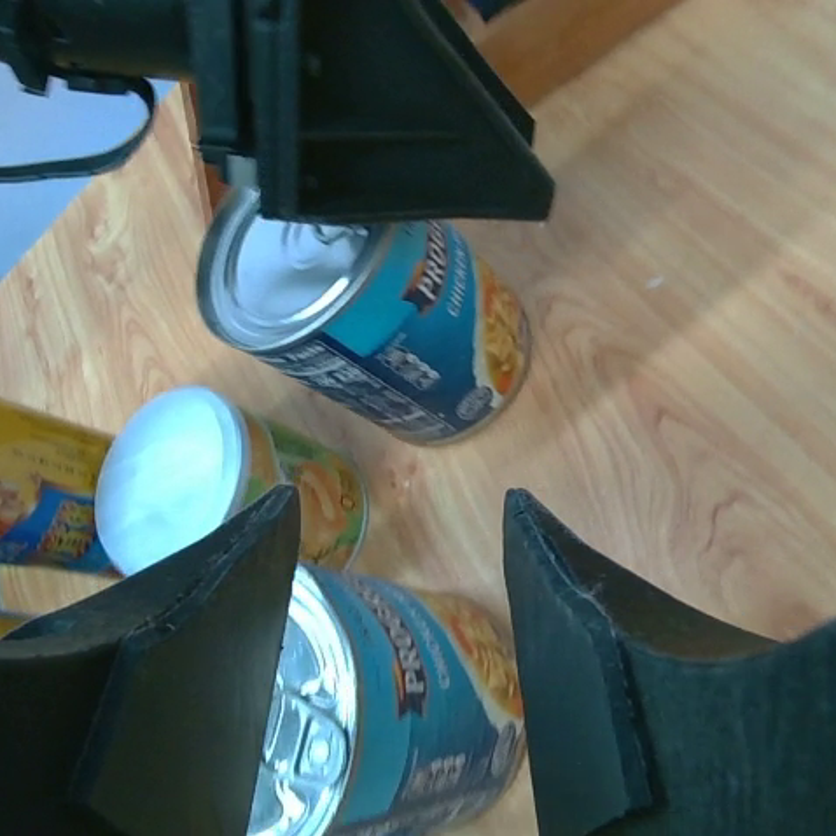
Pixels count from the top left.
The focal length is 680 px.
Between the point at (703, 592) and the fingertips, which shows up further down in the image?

The point at (703, 592).

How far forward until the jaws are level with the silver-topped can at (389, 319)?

Approx. 3.3 inches.

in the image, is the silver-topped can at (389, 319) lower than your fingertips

No.

